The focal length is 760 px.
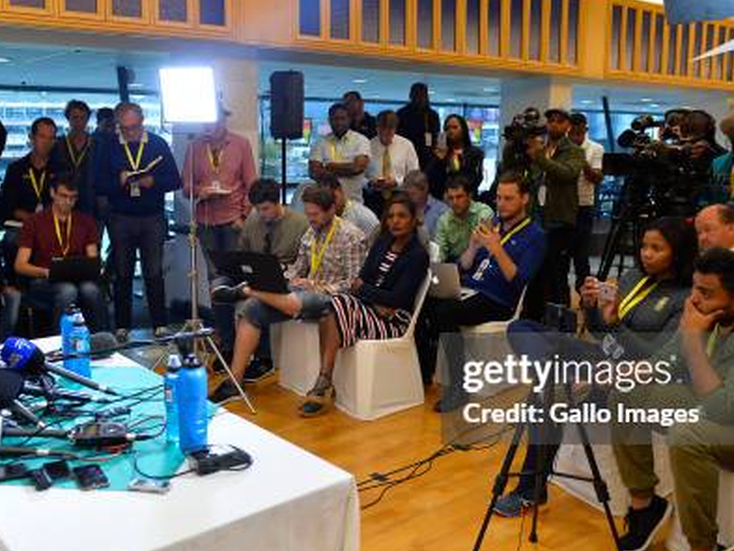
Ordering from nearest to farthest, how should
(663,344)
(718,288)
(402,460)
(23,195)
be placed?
(718,288)
(663,344)
(402,460)
(23,195)

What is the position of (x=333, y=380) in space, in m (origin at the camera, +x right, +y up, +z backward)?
(-0.18, -0.54, -3.94)

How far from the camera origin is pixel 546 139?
5.25 metres

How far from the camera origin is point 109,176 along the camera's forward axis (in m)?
4.51

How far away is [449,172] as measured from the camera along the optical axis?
5.66 meters

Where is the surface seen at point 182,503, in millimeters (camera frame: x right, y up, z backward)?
(-384, -472, -1560)

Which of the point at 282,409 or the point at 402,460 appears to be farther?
the point at 282,409

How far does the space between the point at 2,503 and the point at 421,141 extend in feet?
15.5

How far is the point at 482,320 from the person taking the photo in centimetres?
397

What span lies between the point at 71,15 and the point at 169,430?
3083mm

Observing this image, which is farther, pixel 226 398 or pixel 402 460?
pixel 226 398

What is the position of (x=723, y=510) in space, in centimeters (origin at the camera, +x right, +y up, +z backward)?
(107, -71, -233)

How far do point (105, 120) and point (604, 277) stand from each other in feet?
10.5

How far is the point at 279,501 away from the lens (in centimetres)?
158

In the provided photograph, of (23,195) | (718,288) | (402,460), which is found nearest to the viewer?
(718,288)

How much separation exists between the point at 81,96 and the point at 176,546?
6480 mm

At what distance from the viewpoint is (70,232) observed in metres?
4.39

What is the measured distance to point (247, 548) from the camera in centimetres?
153

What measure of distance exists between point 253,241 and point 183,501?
2.98 metres

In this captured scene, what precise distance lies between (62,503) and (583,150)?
15.9ft

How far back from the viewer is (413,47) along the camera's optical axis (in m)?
5.64

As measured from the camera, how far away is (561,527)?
2725 millimetres

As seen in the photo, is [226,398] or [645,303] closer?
[645,303]
